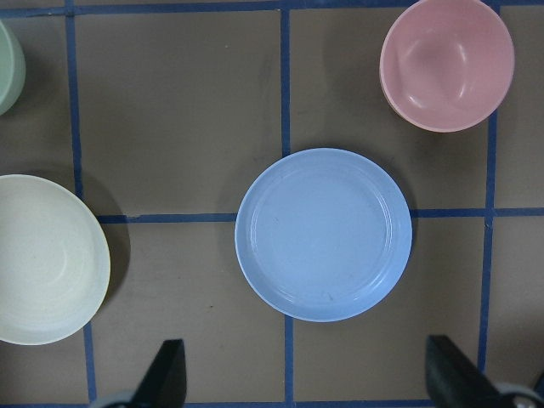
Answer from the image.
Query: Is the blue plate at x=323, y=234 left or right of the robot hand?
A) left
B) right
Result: B
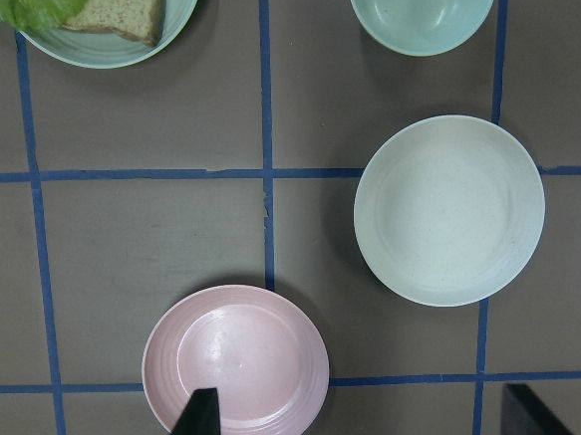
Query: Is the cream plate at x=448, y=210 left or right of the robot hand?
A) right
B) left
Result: A
